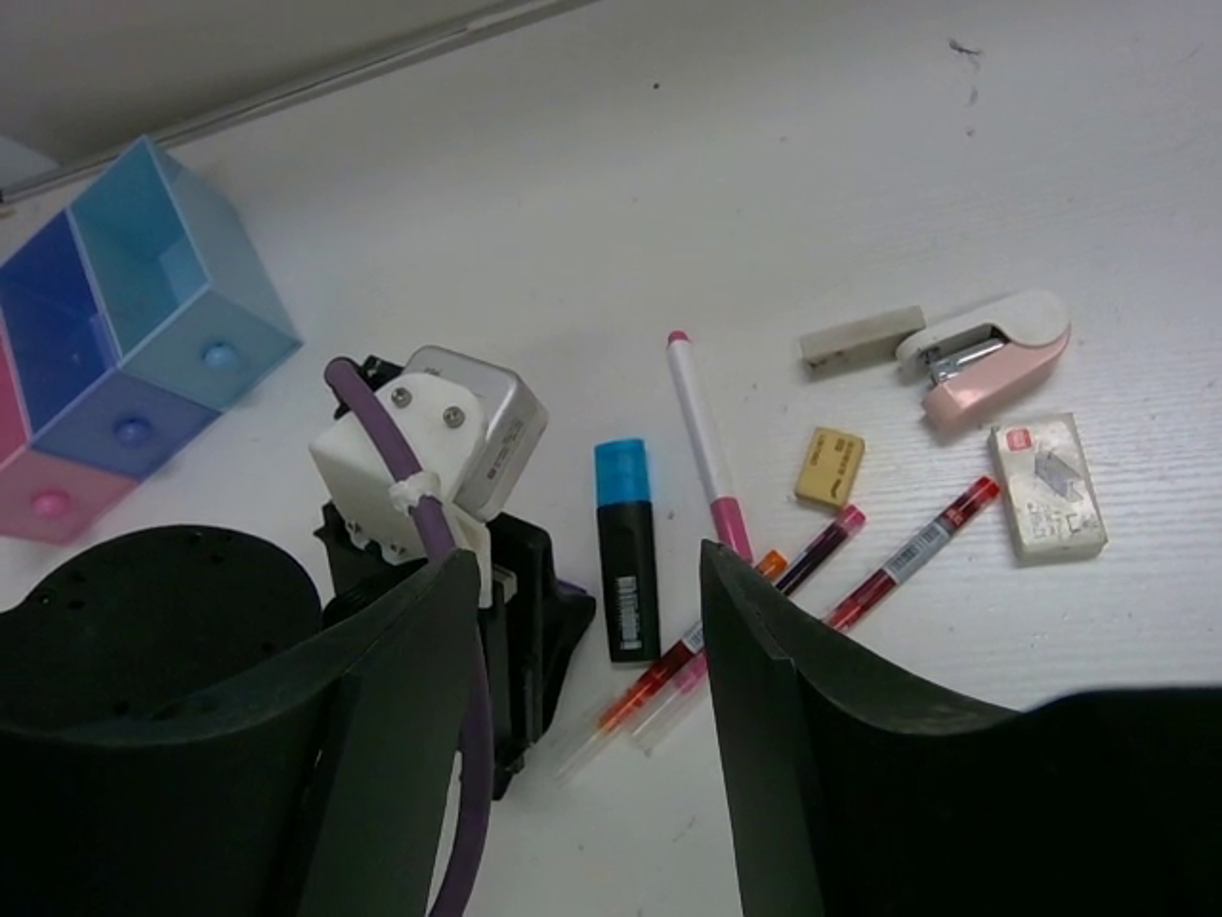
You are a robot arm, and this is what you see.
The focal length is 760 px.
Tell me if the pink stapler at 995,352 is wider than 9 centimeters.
No.
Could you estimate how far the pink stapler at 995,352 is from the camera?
31.0 centimeters.
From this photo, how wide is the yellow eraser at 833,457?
2.3 centimeters.
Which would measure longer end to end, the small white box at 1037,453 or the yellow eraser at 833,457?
The small white box.
